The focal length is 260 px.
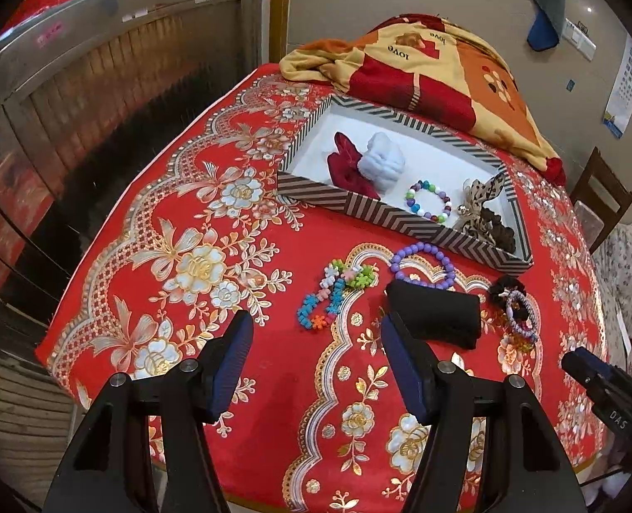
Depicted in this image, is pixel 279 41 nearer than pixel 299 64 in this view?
No

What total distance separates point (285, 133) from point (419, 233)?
0.241m

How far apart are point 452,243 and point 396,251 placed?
6.7 centimetres

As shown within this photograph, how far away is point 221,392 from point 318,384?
0.136 m

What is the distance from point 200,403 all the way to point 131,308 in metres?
0.202

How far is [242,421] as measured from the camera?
0.169 metres

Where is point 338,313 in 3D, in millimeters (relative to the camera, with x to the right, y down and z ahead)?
(20, 50, 223)

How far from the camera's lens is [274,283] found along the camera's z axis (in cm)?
23.2

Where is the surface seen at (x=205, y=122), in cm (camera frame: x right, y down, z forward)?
(-18.3, -22.2, 35.7)

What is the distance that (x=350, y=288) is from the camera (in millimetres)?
238

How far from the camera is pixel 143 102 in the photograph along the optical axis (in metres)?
0.331

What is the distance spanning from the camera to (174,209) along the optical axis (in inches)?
10.37

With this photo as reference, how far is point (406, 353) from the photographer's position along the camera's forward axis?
86mm

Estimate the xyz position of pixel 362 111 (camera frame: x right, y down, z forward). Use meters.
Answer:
(0.078, -0.242, 0.376)

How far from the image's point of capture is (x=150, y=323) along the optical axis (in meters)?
0.198

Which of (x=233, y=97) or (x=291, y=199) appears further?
(x=233, y=97)

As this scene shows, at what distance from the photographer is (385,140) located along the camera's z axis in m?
0.290

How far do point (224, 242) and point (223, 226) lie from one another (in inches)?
0.80

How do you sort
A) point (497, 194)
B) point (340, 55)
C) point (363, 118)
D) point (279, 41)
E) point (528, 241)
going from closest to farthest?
1. point (528, 241)
2. point (497, 194)
3. point (363, 118)
4. point (340, 55)
5. point (279, 41)

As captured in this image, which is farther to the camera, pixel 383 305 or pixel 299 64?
pixel 299 64

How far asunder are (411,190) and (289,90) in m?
0.334

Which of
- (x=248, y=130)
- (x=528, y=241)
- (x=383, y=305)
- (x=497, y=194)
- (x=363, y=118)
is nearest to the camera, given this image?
(x=383, y=305)

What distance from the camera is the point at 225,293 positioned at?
22.2 centimetres
